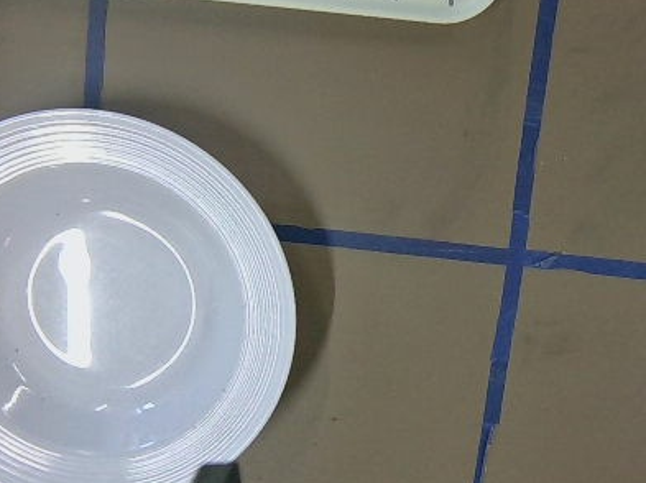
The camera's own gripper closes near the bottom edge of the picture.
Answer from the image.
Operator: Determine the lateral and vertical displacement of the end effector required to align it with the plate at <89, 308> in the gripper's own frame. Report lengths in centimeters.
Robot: 19.6 left, 3.4 down
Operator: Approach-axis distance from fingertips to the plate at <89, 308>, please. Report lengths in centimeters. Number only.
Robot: 27.2
